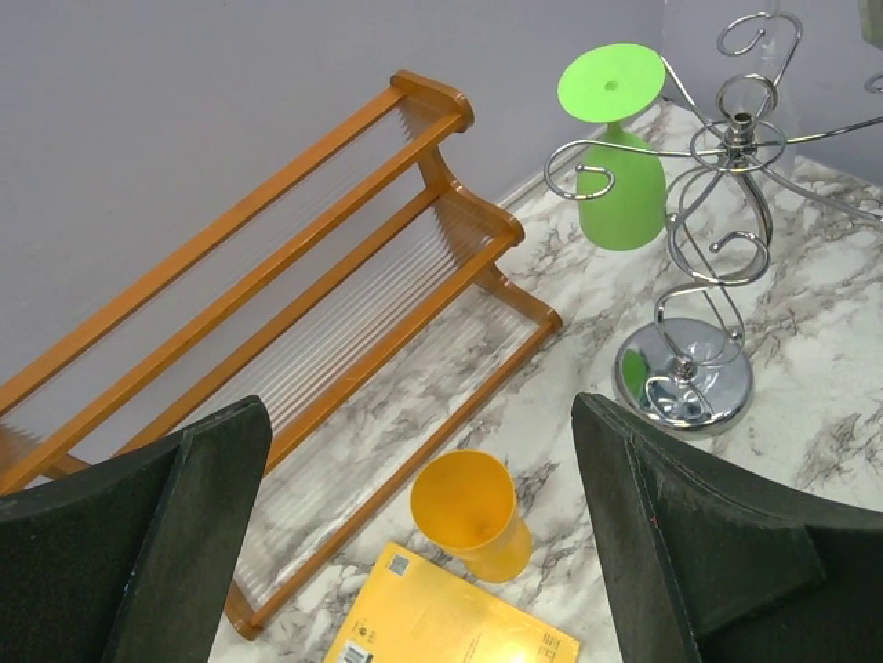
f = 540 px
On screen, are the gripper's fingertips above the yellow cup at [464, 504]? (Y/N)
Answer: Y.
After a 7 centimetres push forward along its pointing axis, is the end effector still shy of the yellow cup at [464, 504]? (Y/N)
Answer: Y.
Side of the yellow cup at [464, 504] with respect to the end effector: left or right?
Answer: Right.
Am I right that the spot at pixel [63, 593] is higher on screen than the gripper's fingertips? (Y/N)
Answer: N.
